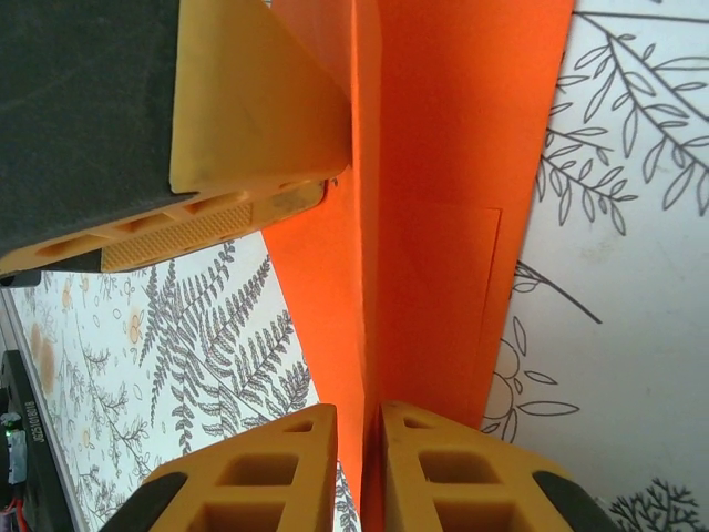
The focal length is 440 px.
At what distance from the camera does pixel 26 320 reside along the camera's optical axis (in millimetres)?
365

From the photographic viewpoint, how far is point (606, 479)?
7.2cm

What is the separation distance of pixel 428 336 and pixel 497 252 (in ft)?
0.08

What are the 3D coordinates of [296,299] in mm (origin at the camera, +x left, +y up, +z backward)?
(17, -10, -126)

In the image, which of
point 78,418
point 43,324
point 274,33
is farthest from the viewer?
point 43,324

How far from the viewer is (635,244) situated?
70 mm

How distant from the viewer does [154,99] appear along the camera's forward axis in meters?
0.06

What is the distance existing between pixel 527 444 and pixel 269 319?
82 millimetres

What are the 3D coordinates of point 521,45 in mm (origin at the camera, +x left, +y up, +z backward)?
(-31, 41, -82)

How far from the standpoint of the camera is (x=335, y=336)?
0.12 meters

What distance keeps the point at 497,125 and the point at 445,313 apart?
3.9cm

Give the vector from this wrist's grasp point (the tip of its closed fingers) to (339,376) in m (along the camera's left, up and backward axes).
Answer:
(0.005, 0.005, -0.020)

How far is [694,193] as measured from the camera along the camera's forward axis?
0.07m

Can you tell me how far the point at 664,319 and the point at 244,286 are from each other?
116 millimetres

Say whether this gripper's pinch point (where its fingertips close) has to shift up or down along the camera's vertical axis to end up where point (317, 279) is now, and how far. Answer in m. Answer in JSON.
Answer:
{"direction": "up", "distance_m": 0.030}

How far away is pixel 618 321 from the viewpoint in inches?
2.83

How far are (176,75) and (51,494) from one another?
1.078 ft

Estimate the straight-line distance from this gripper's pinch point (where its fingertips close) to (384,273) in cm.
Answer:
3.4

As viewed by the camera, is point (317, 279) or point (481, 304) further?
point (317, 279)

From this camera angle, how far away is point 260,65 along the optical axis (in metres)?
0.06

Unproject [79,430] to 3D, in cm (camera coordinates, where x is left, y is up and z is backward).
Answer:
(16.7, -10.0, -26.1)

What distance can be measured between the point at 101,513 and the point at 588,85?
287mm

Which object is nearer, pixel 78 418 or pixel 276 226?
pixel 276 226

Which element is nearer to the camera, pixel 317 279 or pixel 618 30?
pixel 618 30

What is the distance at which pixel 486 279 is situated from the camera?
8.7cm

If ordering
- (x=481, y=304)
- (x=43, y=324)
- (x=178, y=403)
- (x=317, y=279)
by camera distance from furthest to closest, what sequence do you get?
(x=43, y=324)
(x=178, y=403)
(x=317, y=279)
(x=481, y=304)

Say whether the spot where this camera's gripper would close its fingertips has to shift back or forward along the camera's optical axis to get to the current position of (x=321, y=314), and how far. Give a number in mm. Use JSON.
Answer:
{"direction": "forward", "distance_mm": 25}
